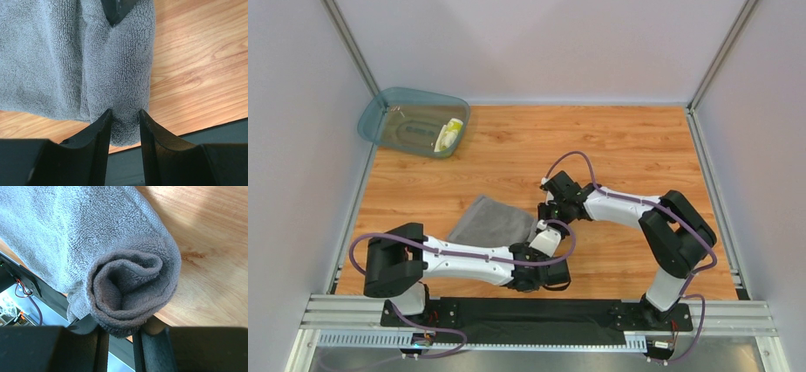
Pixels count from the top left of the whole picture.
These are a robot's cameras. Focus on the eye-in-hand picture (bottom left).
- Of point (110, 315) and the grey towel @ (77, 232), which has the smaller depth?
= point (110, 315)
- Not the pixel distance, the real one: how far is point (240, 214) from point (162, 227), in cm? Digits only.
= 3.9
- How far is point (240, 214) from where the picture was taken, in cm? Digits only.
= 7.5
